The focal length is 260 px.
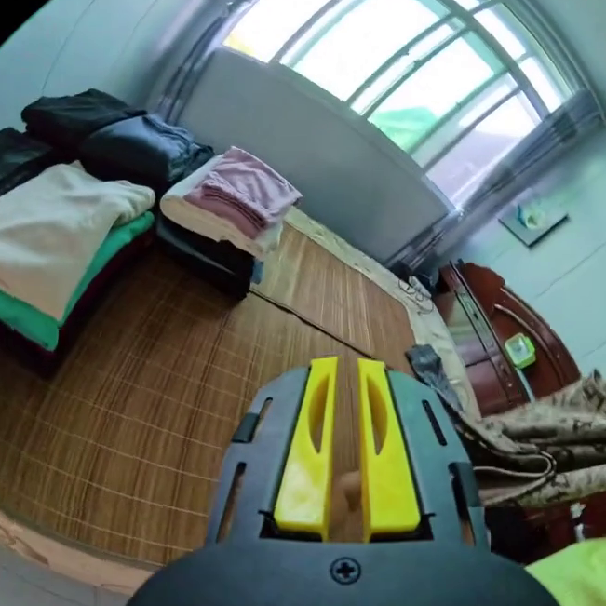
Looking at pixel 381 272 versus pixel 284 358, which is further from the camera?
pixel 381 272

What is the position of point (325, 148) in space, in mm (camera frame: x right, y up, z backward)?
(136, 1284, -2023)

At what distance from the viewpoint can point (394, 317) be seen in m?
1.421

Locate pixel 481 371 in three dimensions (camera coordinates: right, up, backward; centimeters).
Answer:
(107.6, -37.3, -130.2)

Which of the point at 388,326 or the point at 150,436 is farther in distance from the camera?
the point at 388,326

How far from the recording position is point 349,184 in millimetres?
2175

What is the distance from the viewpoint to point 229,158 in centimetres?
76.6

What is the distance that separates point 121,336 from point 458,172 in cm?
271.3

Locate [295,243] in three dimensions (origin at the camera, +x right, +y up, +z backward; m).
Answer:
(-0.041, 0.295, -1.312)

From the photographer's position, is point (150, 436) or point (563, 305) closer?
point (150, 436)

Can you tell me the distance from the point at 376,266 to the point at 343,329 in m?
0.884

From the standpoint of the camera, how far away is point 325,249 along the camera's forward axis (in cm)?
148.5

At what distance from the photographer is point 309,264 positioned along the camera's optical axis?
4.044 feet

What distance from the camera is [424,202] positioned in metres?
2.206

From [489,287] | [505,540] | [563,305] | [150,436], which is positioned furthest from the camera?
[489,287]

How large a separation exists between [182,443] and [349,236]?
2305 millimetres

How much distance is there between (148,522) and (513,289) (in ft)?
7.742

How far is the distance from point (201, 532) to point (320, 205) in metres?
2.358

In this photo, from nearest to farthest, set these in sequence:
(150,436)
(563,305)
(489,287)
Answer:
(150,436) < (563,305) < (489,287)

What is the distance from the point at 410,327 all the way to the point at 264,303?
0.994 meters

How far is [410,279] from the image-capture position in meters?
2.024

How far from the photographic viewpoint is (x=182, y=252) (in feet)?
2.323

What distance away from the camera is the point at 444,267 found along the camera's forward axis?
215.5 centimetres
